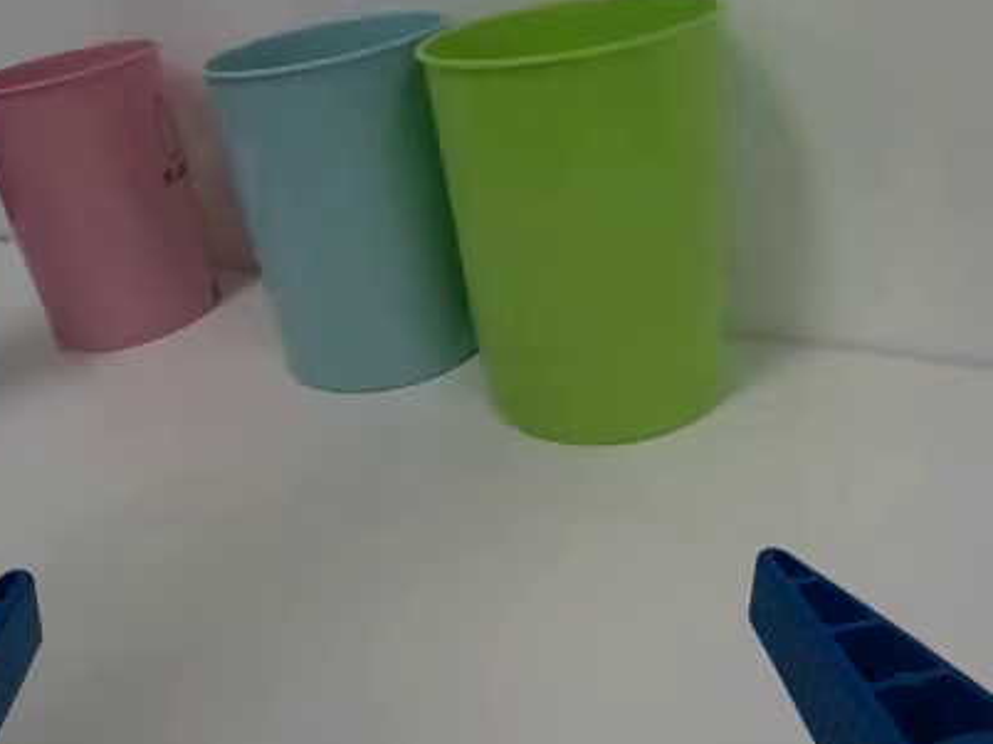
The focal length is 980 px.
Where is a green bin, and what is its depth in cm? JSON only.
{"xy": [584, 184], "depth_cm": 46.1}
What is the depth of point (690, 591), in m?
0.43
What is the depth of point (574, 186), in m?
0.46
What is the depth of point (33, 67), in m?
0.83
